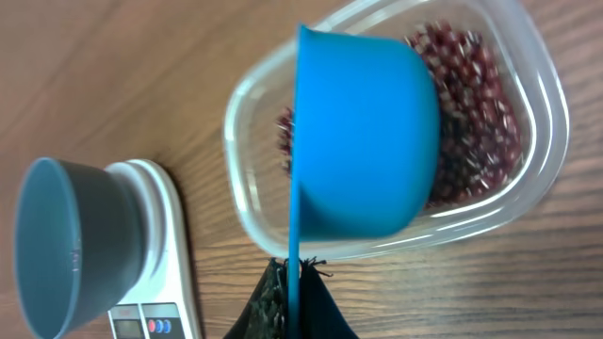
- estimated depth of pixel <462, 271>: 17.9 cm.
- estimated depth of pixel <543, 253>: 15.9 cm.
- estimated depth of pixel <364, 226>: 10.0 cm.
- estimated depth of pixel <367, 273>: 21.2 cm.
